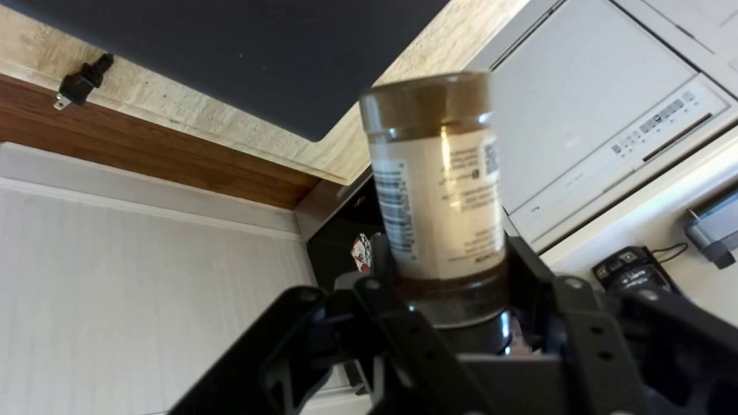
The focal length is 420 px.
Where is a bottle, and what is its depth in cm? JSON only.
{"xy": [426, 114], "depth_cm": 12.4}
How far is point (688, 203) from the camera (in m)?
1.164
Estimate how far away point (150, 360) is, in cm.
121.7
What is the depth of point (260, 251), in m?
1.786
